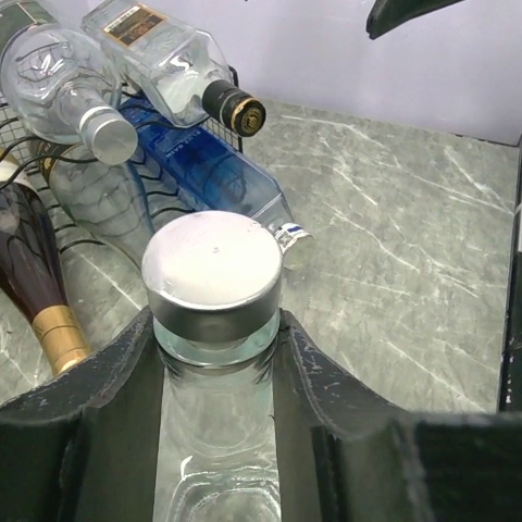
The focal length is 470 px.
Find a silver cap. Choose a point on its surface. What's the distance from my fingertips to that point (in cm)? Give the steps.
Where the fingertips would meet: at (224, 319), depth ≈ 14.9 cm
Silver cap: at (214, 256), depth ≈ 11.0 cm
Forward = object depth − fingertip depth = 11.0 − 14.9 = -3.9 cm
Right of the fingertips ≈ -0.1 cm
Down from the fingertips ≈ -1.9 cm
Total distance = √(forward² + right² + down²) = √((-3.9)² + (-0.1)² + (-1.9)²) = 4.3 cm
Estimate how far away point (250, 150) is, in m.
0.598
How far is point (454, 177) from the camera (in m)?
0.548
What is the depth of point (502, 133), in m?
0.647
